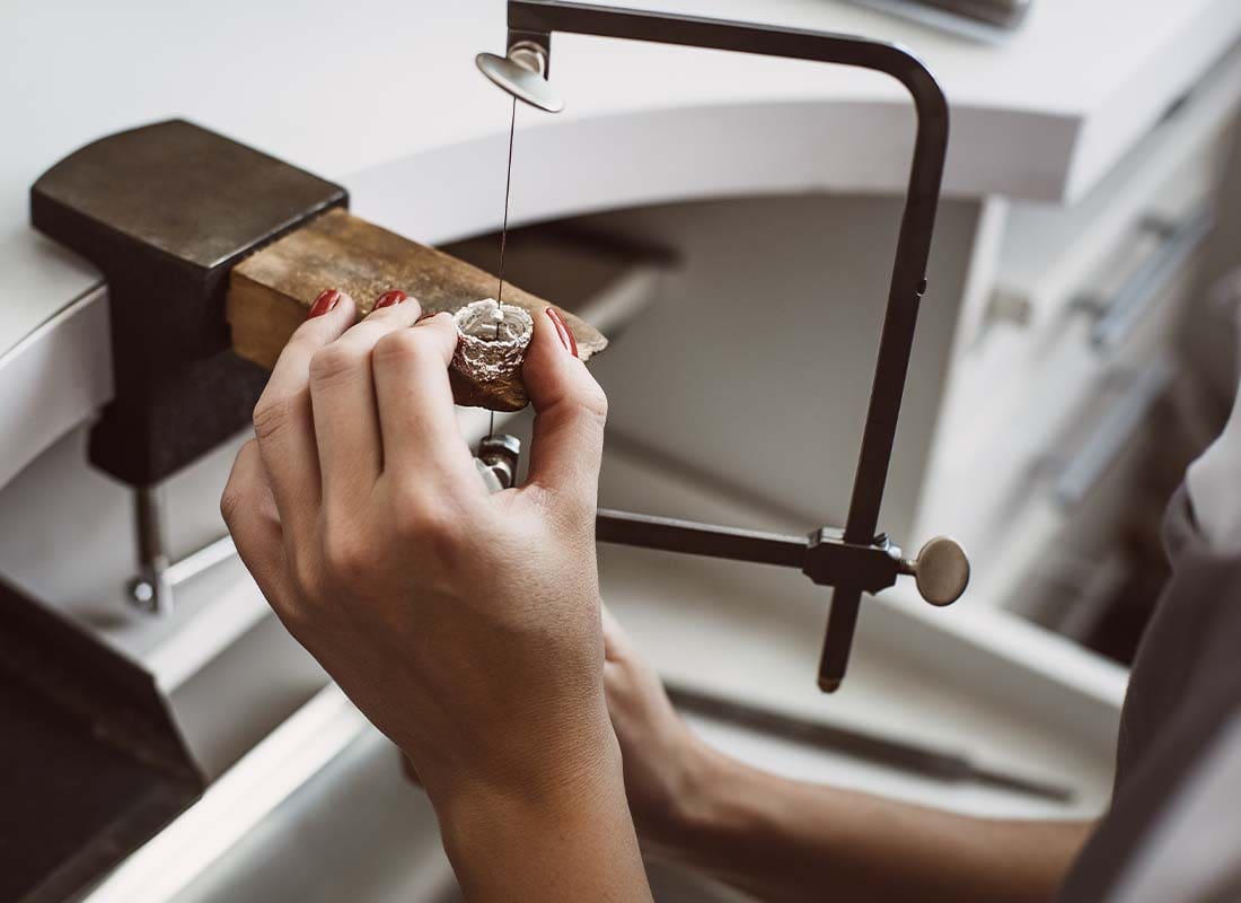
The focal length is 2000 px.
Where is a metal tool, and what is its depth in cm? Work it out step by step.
Position in the image: (857, 744)
Edge pixels: (668, 695), (1070, 796)
Span in pixels = √((1070 - 668)² + (796 - 695)²) = 414 px
Actual span ≈ 15.0 cm
Distance = focal length × actual span / span in pixels = 2000 × 15.0 / 414 = 72.5 cm
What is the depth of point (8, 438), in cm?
50.2
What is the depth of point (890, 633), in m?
0.77
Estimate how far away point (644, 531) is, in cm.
51.6
